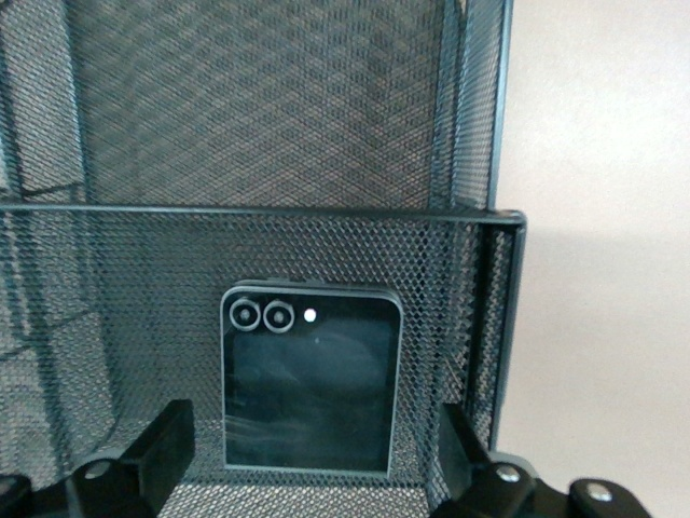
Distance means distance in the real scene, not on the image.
- What's the length of the vector from the point at 650,489 to the point at 94,134?
- 0.516 m
- What's the length of the vector from the point at 191,40 to the point at 375,421?
- 0.254 m
- What's the length of the vector from the point at 556,219 to the point at 175,174?
- 0.270 m
